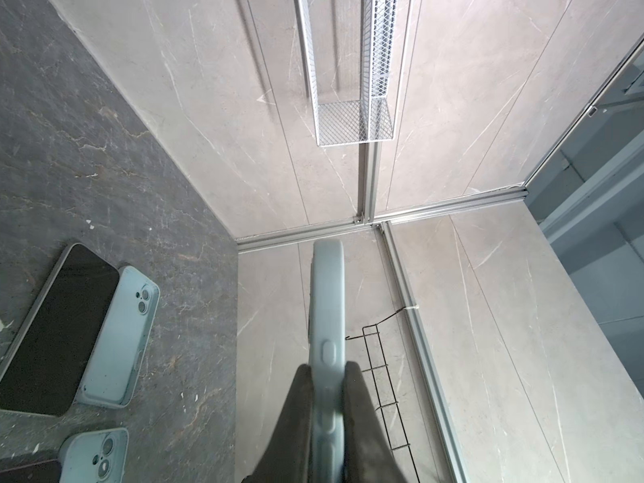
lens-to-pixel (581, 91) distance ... 57.2 cm
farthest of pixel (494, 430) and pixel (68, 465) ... Pixel (494, 430)
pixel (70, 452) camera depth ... 27.3 cm
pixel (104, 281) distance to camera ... 32.9 cm
